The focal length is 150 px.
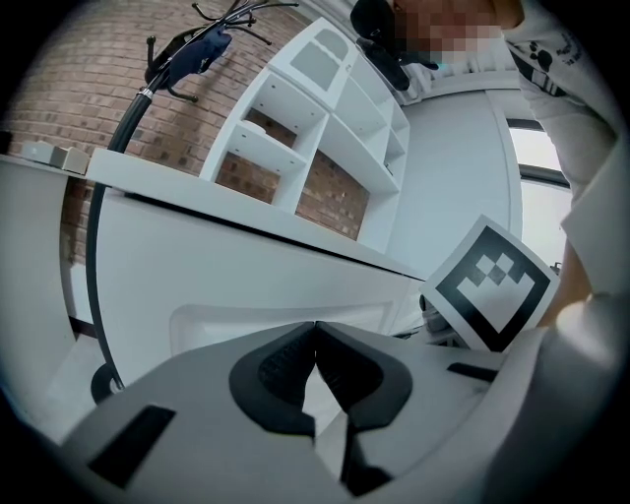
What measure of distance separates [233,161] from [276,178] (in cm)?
22.4

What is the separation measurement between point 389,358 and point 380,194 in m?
1.173

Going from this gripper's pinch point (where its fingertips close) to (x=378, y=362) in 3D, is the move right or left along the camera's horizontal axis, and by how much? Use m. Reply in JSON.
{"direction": "right", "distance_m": 0.021}

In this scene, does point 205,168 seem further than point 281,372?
Yes

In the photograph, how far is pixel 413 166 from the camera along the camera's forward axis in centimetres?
108.5

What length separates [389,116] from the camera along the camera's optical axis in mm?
731

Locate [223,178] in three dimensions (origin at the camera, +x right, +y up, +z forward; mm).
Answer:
(-406, 316, 579)

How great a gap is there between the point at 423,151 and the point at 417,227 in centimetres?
74.6

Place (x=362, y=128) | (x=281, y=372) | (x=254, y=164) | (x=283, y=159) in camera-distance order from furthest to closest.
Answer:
(x=362, y=128) → (x=254, y=164) → (x=283, y=159) → (x=281, y=372)

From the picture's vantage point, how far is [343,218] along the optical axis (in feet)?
3.515

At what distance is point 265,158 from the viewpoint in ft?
1.678

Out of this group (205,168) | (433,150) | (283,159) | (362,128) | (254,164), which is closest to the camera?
(205,168)

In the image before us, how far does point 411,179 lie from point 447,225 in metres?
0.494

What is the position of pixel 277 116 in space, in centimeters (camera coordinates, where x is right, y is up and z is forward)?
(-16.8, 60.0, 53.7)

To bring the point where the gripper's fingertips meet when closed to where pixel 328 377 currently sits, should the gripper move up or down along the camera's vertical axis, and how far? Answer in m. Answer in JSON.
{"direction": "down", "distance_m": 0.038}

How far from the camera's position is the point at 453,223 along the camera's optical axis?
2.808 feet

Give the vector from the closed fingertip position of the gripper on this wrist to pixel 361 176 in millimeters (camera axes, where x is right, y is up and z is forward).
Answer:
(307, 532, 803)

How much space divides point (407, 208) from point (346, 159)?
26.81 inches

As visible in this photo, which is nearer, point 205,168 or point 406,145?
point 205,168

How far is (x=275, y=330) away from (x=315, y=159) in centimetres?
95.0

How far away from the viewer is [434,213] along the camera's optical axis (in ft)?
3.153

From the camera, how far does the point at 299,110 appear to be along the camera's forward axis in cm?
48.0

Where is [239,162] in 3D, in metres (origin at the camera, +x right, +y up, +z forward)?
(-0.347, 0.401, 0.601)

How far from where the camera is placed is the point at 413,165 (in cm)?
108.6

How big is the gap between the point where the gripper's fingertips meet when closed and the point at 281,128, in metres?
0.901

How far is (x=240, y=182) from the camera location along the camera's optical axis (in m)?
0.627

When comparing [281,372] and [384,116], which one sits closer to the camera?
[281,372]
